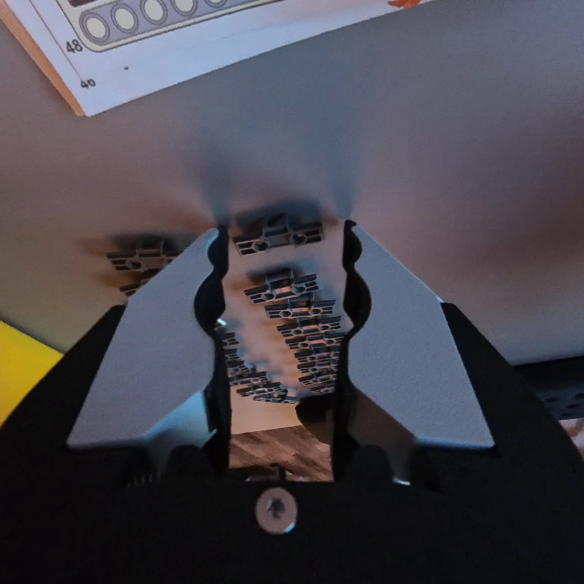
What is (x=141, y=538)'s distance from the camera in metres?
0.05

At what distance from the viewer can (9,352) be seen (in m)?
0.20

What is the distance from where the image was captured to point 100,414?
6.9 cm

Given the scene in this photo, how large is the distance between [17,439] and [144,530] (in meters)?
0.03

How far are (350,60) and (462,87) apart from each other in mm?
37

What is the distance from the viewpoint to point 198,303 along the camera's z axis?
95mm

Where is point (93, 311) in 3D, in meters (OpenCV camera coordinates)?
(-0.111, 0.009, 0.202)

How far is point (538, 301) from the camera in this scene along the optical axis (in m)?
0.21

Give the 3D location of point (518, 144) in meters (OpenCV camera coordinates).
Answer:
(0.081, -0.054, 0.125)

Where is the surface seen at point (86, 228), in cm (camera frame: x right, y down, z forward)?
(-8.7, -2.8, 14.9)

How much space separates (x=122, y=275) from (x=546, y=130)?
0.19 meters

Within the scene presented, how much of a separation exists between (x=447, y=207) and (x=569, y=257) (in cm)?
8.1

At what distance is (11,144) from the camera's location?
0.12 m

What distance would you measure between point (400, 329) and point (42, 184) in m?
0.14

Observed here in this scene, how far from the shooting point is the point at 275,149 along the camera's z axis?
123 mm

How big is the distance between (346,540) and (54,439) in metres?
0.05

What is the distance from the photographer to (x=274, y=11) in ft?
0.28

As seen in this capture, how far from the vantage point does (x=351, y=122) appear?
0.12 metres
